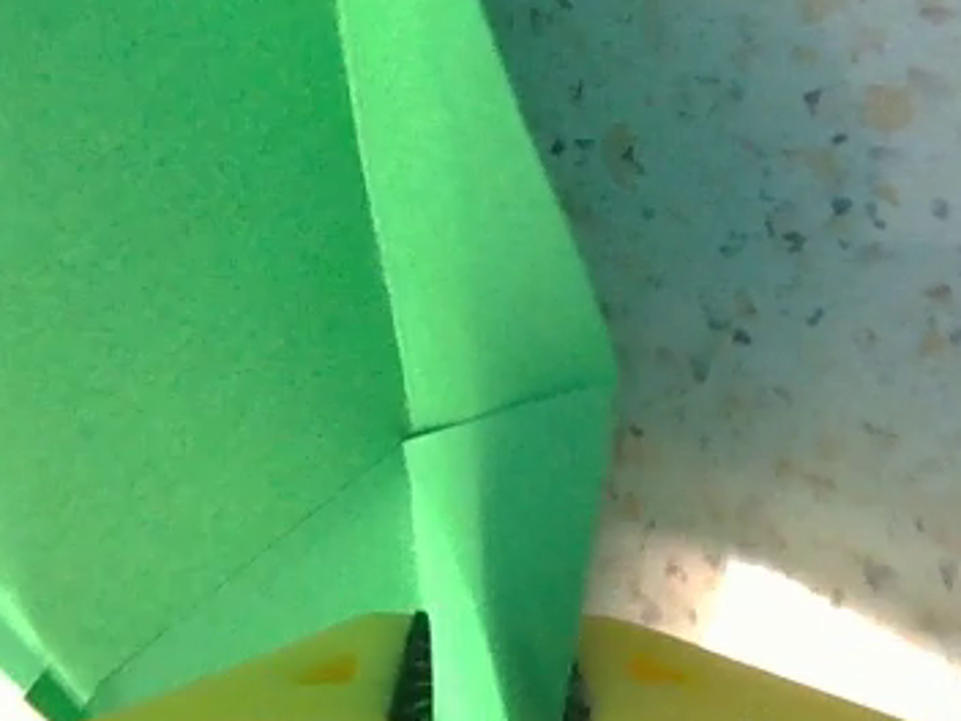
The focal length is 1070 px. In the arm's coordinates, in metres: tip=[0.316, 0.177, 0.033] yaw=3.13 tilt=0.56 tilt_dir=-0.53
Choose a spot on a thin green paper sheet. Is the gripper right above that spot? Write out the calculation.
Thin green paper sheet: pixel (47, 34)
Going straight down, the gripper lands at: (593, 560)
Gap right in the picture ≈ -0.029 m
Gap up in the picture ≈ 0.054 m
Picture right, in the arm's axes = (cos(yaw), sin(yaw)) = (cos(3.13), sin(3.13)) = (-1.000, 0.012)
Picture up, in the arm's axes = (-sin(yaw), cos(yaw)) = (-0.012, -1.000)
Move = gap right * picture right + gap up * picture up = -0.029 * (-1.000, 0.012) + 0.054 * (-0.012, -1.000) = (0.028, -0.054) m
New position = tip + move = (0.316, 0.177) + (0.028, -0.054) = (0.344, 0.123) m
Length of the move = sqrt(0.028^2 + (-0.054)^2) = 0.061 m
Lined up (within 0.02 m)? 0.061 >= 0.02, so no
